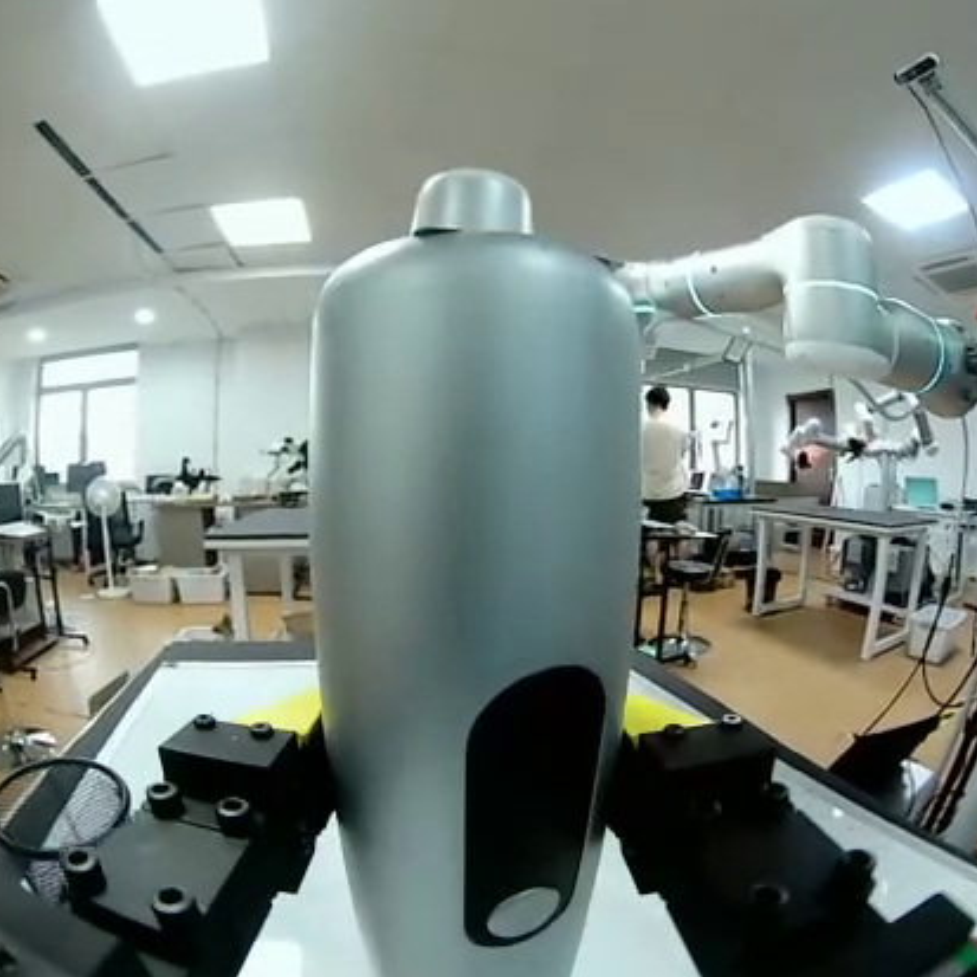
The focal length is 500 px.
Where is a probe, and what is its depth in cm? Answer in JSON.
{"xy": [476, 550], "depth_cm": 6.8}
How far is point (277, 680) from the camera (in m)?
0.538
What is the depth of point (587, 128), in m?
1.864
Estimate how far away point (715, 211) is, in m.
2.524
